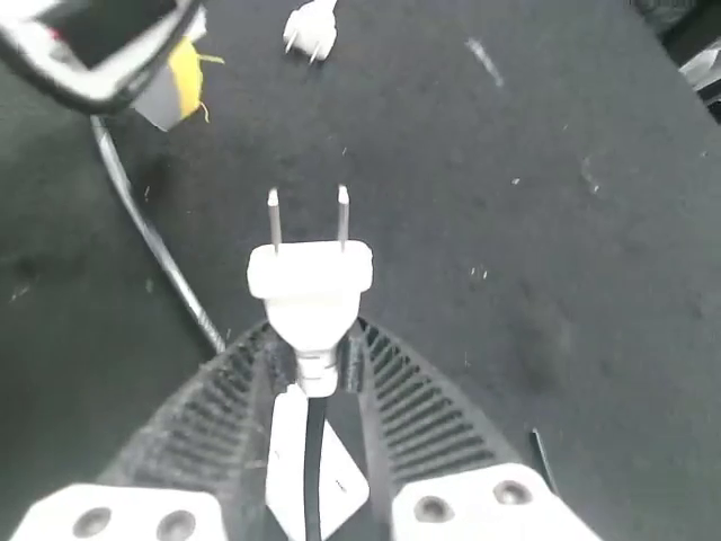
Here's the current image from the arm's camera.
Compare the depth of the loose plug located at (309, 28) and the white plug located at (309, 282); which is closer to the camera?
white plug

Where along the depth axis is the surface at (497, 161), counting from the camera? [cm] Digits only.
28.1

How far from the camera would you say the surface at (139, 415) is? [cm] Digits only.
18.0

